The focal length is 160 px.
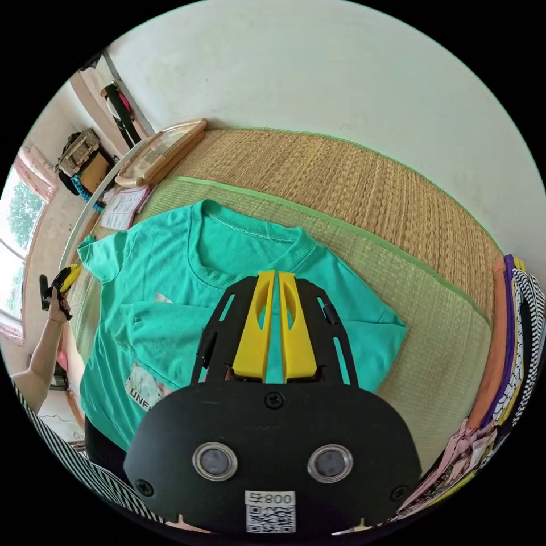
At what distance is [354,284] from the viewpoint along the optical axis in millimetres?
244

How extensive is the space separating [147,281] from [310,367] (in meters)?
0.41

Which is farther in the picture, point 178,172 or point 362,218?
point 178,172

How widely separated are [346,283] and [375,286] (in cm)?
6.1

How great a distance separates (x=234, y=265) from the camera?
28.7cm

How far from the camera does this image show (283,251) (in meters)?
0.28

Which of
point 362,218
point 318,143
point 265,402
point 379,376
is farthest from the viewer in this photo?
point 318,143

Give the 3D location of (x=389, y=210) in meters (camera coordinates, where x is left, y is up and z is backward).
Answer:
(-0.250, 0.147, -0.282)

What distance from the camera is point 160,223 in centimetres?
34.1

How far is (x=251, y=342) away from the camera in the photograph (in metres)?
0.07

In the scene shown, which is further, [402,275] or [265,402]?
[402,275]

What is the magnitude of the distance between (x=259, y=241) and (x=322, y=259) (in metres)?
0.12

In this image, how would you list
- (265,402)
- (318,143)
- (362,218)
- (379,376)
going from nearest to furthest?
(265,402), (379,376), (362,218), (318,143)

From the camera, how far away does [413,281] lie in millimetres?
239

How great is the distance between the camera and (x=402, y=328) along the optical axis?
218 mm

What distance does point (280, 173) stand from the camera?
348 mm

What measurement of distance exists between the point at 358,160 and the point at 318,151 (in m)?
0.11

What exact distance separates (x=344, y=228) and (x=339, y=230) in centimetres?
1.1

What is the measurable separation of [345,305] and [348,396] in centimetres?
21.4

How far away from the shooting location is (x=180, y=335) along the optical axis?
268mm

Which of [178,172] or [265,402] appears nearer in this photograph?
[265,402]

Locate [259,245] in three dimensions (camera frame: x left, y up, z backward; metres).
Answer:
(0.030, 0.057, -0.289)

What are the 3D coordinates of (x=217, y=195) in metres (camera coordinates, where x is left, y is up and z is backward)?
(0.145, 0.202, -0.355)
